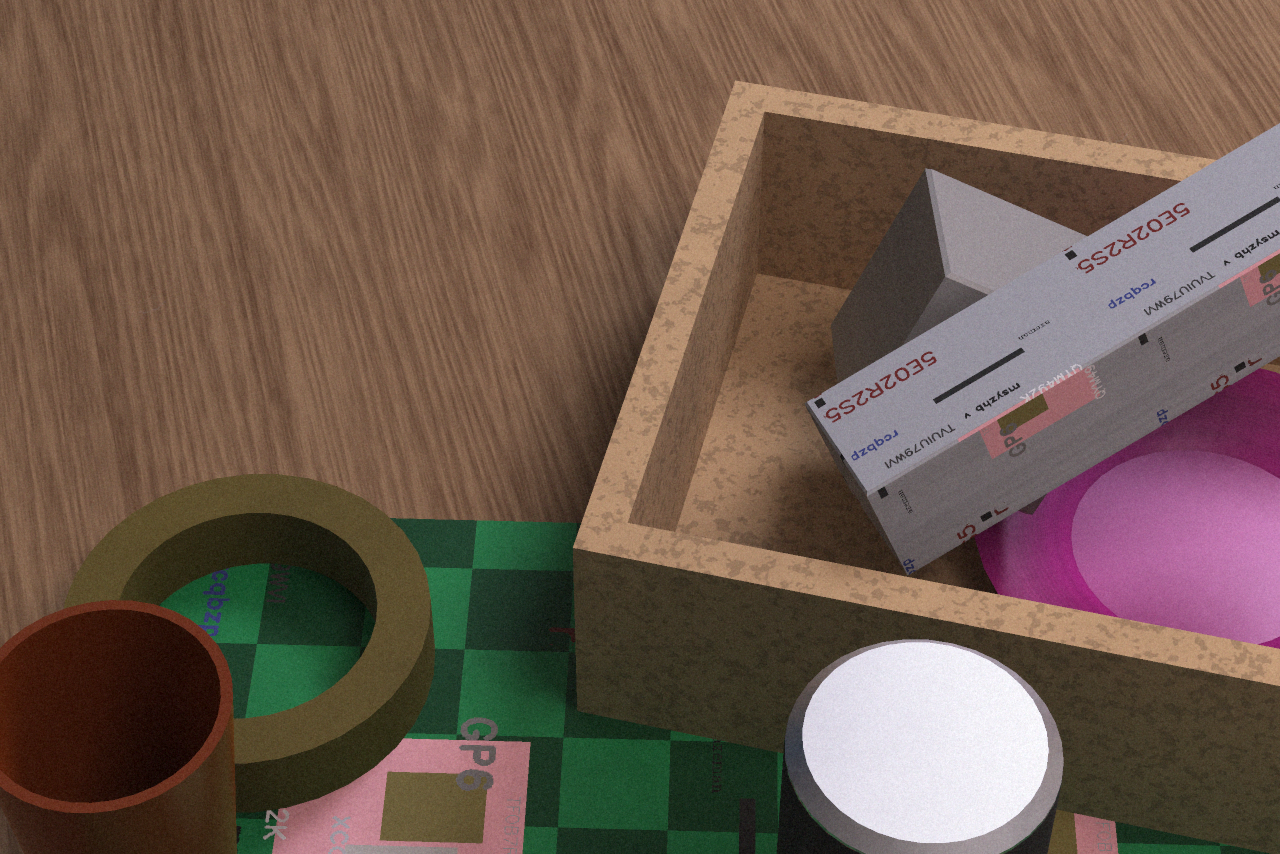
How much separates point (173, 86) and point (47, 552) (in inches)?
8.63

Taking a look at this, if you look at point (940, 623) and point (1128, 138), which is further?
point (1128, 138)

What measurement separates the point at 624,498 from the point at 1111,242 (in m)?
0.153

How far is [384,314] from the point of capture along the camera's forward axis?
2.997 ft

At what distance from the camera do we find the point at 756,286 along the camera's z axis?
3.000 ft

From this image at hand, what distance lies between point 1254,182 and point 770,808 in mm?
222

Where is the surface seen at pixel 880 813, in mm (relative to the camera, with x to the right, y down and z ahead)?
(56, 89, 631)

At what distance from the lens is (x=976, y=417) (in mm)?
738

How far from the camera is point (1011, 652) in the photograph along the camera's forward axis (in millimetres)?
731

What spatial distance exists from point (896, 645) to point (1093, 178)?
0.795 ft

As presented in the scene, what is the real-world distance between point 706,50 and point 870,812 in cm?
43.8

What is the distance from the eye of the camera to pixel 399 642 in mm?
787

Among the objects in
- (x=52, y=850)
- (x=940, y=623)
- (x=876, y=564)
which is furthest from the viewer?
(x=876, y=564)

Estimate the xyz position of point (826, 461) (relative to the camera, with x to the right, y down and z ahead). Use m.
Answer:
(0.059, 0.011, 0.862)

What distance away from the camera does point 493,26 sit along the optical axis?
3.326 feet

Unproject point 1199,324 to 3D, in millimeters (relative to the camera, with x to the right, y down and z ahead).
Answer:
(152, -28, 741)

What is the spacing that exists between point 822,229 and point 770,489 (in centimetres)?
9.6

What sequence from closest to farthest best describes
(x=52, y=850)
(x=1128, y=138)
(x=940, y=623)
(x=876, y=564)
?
(x=52, y=850) < (x=940, y=623) < (x=876, y=564) < (x=1128, y=138)

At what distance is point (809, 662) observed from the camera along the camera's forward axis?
756 millimetres

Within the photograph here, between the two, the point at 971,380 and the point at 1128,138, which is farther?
the point at 1128,138

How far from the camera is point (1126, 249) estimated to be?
75.8 centimetres

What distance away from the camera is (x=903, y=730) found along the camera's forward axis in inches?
25.45
